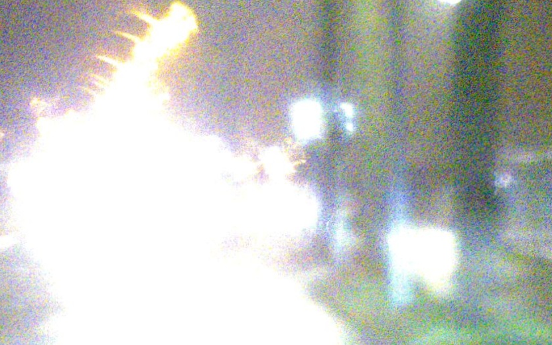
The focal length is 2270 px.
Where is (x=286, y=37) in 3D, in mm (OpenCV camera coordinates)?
(238, -3002, 50990)

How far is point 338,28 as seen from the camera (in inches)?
2009

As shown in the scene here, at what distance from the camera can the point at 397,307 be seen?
92.0 feet

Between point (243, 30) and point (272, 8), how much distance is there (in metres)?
0.81

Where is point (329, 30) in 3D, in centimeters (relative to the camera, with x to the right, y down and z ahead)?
(120, -317, 5098)

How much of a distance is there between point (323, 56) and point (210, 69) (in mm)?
2549

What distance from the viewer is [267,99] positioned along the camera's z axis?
51113 mm

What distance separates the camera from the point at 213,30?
167ft

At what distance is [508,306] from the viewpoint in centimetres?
2129

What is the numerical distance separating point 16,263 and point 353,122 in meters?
9.82

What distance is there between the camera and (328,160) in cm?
5109

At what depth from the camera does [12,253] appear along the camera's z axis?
1751 inches

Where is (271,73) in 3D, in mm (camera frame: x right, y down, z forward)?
(-113, -2212, 51056)

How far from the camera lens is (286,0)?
5089cm

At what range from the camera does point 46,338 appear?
2293 centimetres
